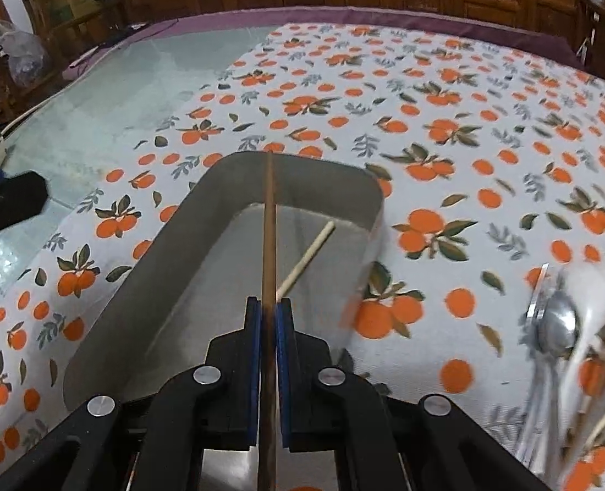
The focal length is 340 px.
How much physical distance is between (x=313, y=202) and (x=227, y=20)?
1207 millimetres

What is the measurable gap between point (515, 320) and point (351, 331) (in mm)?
111

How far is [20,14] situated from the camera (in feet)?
3.58

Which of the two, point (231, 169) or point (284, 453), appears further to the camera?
point (231, 169)

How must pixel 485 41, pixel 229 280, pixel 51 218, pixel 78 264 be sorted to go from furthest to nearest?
1. pixel 485 41
2. pixel 51 218
3. pixel 78 264
4. pixel 229 280

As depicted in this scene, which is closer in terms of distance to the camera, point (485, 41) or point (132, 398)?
point (132, 398)

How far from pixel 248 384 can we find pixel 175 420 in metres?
0.02

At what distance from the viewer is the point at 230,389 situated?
7.7cm

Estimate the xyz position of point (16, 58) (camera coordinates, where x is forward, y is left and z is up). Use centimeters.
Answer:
(107.1, 146.2, 96.1)

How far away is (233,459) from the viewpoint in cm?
16.1

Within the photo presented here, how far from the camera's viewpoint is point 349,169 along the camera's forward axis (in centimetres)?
21.1

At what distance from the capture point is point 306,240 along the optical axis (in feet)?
0.81

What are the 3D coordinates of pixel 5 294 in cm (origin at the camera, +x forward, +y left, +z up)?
(25.4, 31.3, -5.9)

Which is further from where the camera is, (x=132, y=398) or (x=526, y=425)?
(x=132, y=398)

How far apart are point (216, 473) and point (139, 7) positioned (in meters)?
2.02

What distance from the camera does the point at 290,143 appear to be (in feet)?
1.04

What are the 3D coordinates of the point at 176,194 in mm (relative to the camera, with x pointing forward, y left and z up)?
(299, 117, 47)

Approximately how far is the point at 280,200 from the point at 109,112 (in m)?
0.41

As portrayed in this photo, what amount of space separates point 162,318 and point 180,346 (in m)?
0.03

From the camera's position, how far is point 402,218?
0.25 metres

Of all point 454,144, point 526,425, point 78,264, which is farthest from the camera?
point 454,144

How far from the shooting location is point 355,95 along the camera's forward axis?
1.206 feet

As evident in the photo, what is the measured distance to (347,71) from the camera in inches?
16.13
